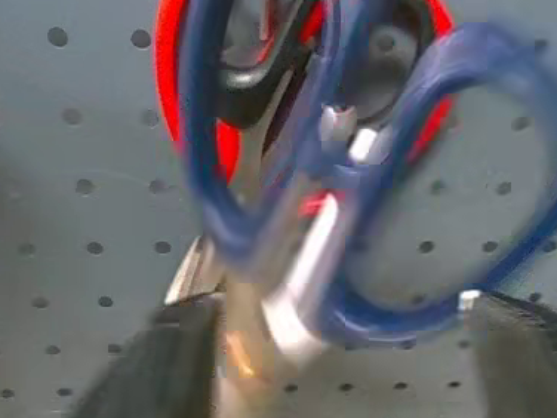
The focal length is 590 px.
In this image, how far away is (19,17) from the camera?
17.7 centimetres

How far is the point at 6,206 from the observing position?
0.674 ft

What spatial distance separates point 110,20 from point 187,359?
0.430ft

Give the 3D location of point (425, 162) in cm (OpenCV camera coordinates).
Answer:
(5.1, -1.6, 20.1)

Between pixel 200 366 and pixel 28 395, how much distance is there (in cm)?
20.5

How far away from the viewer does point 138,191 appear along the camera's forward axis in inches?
7.99

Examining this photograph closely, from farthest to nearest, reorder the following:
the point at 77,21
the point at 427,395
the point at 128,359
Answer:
1. the point at 427,395
2. the point at 77,21
3. the point at 128,359

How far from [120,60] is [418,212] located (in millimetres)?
112

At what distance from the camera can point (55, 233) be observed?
0.211 meters

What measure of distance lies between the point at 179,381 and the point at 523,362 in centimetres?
4.9

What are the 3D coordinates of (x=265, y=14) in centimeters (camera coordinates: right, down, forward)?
(-0.3, -5.2, 16.3)

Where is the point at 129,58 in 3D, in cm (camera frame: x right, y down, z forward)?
(-4.5, -4.5, 18.3)

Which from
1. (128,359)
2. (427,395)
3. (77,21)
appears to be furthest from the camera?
(427,395)

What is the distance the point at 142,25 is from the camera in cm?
18.0

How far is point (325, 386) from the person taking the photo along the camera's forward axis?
254 mm

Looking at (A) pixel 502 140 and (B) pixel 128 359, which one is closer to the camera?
(B) pixel 128 359

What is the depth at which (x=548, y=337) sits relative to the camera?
0.080 metres

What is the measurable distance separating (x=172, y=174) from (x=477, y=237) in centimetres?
11.4

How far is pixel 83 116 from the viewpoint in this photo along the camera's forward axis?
0.191 meters

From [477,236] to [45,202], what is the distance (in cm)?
15.6

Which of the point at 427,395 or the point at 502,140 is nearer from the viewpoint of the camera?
the point at 502,140

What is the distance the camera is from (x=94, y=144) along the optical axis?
195 mm
